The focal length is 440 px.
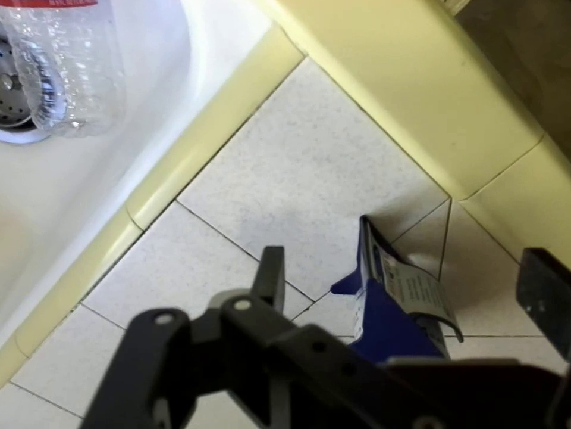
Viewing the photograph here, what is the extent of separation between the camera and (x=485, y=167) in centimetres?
21.1

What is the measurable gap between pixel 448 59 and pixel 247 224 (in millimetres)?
134

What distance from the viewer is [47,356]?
12.64 inches

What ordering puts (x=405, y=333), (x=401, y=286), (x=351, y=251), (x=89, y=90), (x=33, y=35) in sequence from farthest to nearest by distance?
(x=89, y=90) → (x=33, y=35) → (x=351, y=251) → (x=401, y=286) → (x=405, y=333)

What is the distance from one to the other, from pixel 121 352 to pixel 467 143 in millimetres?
177

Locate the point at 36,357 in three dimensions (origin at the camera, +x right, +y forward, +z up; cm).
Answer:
(-17.5, 32.2, -10.1)

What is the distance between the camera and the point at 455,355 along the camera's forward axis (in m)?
0.287

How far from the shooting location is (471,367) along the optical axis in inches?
3.63

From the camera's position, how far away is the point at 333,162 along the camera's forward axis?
0.224m

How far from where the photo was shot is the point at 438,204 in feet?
0.758

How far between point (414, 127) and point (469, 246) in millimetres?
83

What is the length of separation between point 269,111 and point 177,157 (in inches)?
2.27

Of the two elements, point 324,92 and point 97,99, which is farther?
point 97,99

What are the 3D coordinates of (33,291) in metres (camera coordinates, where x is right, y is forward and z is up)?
(-0.175, 0.319, -0.054)

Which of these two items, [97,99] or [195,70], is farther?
[97,99]

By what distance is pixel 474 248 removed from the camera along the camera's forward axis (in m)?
0.243

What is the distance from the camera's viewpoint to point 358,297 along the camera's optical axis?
0.748 ft
